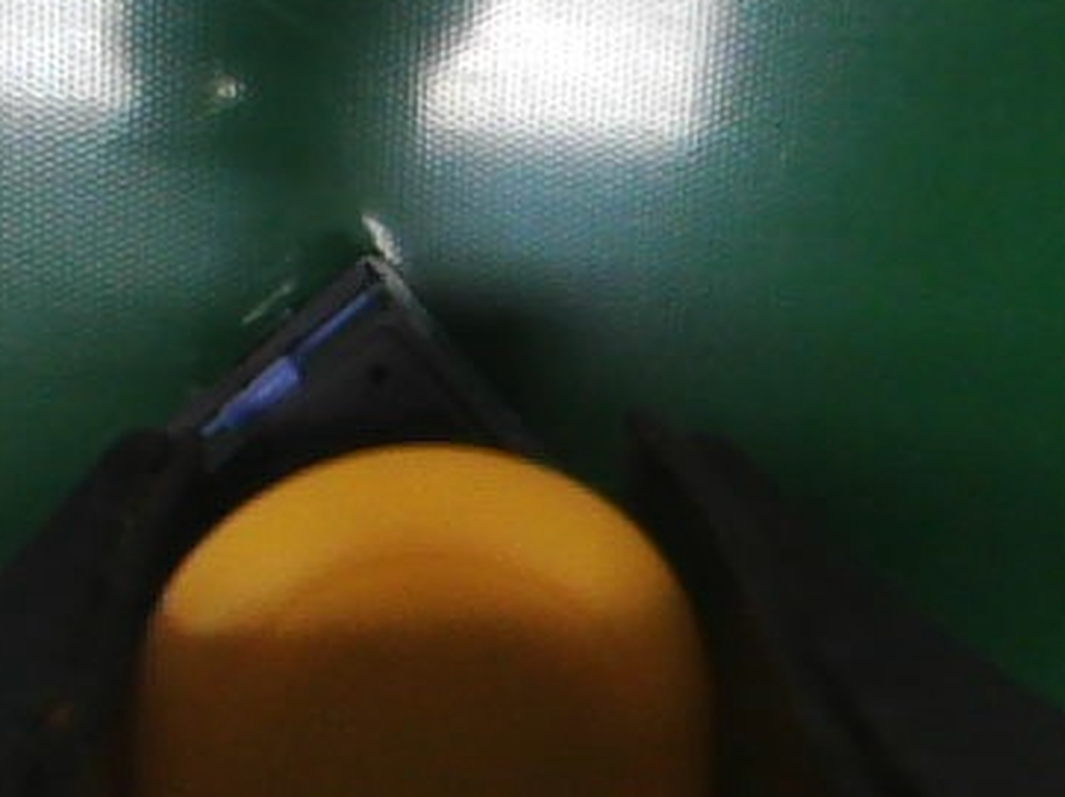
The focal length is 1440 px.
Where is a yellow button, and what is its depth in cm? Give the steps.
Pixel: (425, 689)
Edge pixels: (136, 707), (710, 707)
Apparent size = 710 - 136 = 574 px
True size ≈ 3.9 cm
Depth = focal length * true size / apparent size = 1440 * 3.9 / 574 = 9.8 cm
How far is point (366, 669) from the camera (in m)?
0.095
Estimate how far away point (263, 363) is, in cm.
13.6
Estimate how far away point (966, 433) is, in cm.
16.9
